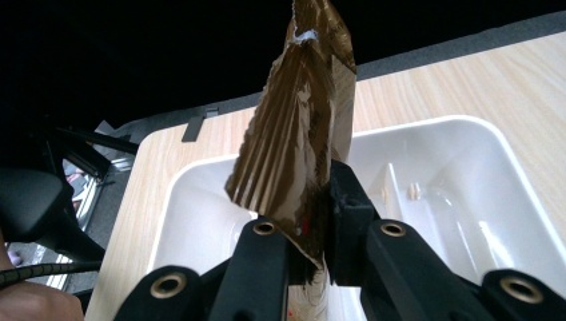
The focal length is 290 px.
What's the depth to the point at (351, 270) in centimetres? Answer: About 7.8 cm
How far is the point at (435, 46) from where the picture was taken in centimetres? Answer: About 105.3 cm
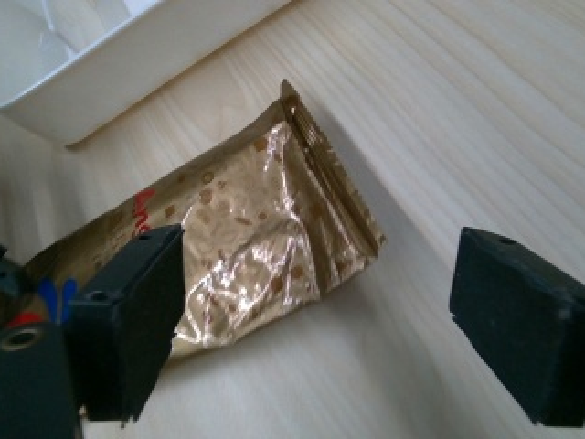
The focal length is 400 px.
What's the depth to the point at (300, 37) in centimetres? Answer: About 22.8 cm
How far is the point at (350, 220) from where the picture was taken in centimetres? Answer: About 14.5 cm
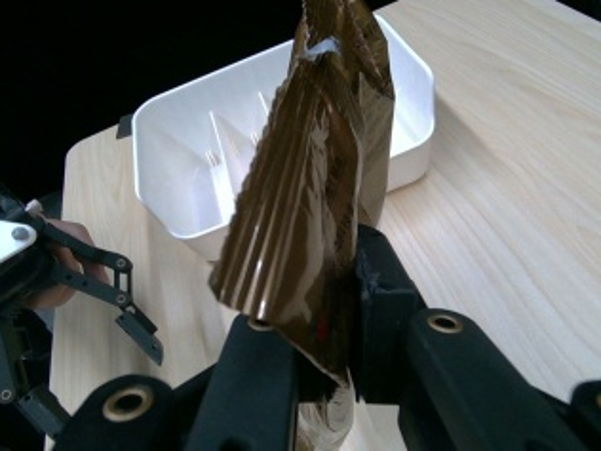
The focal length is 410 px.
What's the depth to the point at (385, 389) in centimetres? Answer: About 7.9 cm
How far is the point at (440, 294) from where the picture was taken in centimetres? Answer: About 29.3 cm
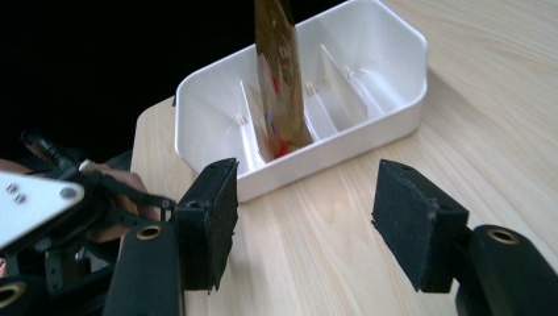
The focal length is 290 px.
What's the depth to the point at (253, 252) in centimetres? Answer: About 27.2 cm
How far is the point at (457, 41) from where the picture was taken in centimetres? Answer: About 34.6 cm
